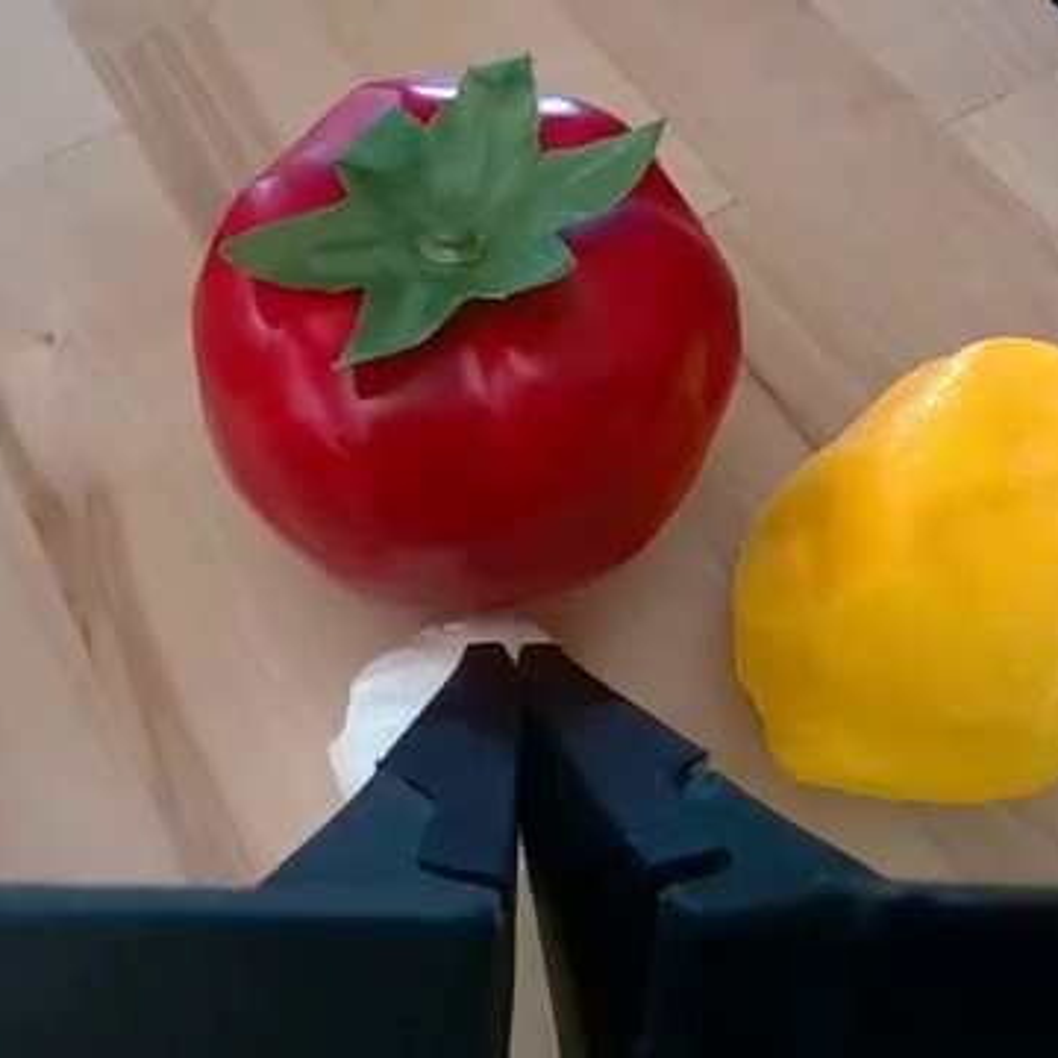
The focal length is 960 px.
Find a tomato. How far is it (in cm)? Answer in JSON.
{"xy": [468, 298], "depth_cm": 9.5}
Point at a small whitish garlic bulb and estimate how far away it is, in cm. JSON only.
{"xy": [404, 677], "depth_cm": 12.8}
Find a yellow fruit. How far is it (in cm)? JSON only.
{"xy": [971, 577], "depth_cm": 10.4}
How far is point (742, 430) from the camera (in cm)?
16.1
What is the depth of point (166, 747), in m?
0.14
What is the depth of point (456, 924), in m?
0.04
